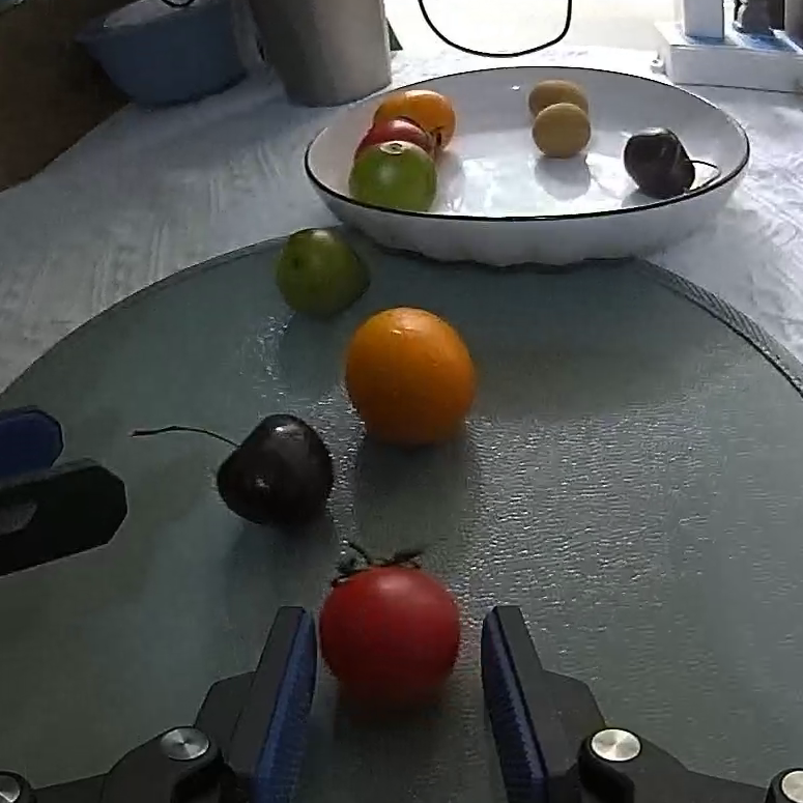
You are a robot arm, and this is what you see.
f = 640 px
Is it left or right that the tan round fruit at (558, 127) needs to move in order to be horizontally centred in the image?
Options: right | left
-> left
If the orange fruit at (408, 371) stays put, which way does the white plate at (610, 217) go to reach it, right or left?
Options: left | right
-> left
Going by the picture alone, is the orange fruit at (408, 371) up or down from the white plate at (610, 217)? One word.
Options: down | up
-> down
